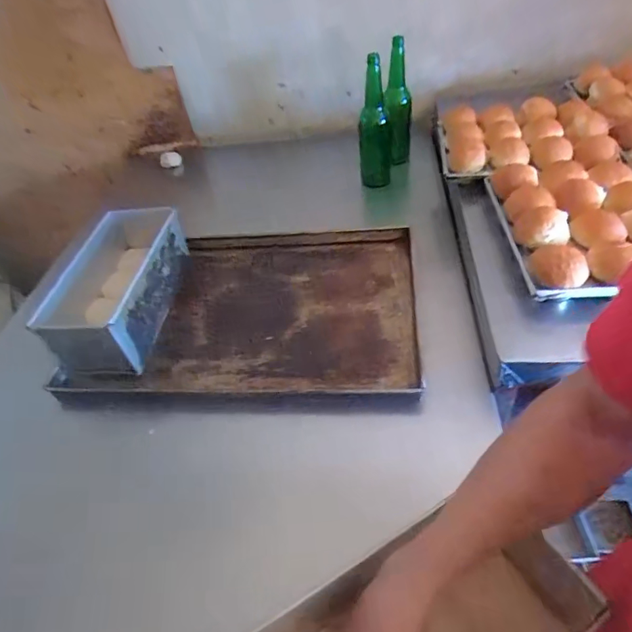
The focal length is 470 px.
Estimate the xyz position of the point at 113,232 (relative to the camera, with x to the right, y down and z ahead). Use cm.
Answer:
(-39.7, -16.4, 91.8)

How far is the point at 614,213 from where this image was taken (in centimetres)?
72.9

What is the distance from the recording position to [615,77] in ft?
3.368

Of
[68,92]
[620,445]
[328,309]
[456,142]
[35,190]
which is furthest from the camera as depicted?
[35,190]

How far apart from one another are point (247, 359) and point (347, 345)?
0.548 ft

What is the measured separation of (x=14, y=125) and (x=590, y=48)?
157.1 cm

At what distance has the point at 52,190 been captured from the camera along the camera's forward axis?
4.704ft

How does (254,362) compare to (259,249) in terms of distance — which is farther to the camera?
(259,249)

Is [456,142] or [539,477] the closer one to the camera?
[539,477]

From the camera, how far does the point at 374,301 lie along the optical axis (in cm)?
84.2

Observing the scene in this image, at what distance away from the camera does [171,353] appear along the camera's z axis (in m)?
0.790

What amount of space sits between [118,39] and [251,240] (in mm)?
628

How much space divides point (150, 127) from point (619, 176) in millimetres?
1167

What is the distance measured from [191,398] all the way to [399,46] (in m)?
0.866

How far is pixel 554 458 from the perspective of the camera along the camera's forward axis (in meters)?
0.374

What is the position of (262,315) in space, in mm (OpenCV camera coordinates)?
(-96, -1, 840)

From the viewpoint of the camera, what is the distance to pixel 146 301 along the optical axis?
2.618 feet

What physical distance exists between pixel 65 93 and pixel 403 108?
0.904 meters

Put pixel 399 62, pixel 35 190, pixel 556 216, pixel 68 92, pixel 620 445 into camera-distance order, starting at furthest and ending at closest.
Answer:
pixel 35 190 > pixel 68 92 > pixel 399 62 > pixel 556 216 > pixel 620 445

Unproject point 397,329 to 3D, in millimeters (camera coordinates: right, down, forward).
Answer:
(138, 23, 791)

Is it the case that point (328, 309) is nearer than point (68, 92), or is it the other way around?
point (328, 309)

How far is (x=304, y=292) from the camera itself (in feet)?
2.887

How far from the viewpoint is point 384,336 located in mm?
780
